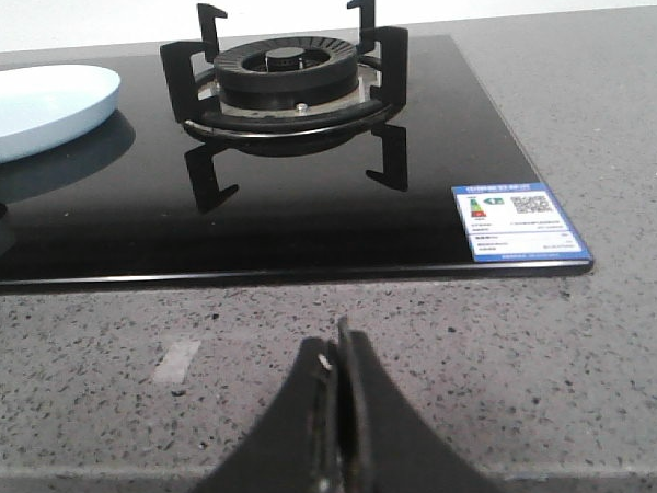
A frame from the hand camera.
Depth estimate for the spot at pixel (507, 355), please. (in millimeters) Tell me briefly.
About 189 mm from the camera.
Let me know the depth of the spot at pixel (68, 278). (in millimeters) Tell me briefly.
238 mm from the camera.
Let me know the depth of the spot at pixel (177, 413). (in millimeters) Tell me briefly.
Roughly 178 mm.
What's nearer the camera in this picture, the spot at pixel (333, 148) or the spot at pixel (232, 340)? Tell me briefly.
The spot at pixel (232, 340) is the nearer one.
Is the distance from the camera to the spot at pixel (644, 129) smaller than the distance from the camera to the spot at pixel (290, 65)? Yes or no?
yes
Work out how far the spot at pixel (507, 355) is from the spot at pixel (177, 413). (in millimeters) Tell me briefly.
113 mm or so.
